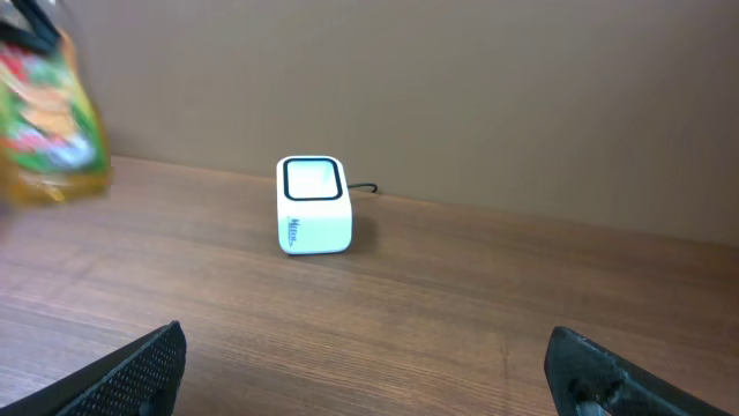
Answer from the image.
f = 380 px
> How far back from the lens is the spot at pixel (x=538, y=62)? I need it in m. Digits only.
0.513
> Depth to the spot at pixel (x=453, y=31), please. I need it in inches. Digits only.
20.5
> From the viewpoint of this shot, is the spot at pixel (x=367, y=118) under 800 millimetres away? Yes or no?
Yes.
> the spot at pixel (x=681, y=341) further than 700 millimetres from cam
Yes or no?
No.
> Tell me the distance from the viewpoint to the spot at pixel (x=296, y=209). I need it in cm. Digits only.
44.4
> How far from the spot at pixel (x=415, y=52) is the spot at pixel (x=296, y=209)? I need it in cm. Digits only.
29.2
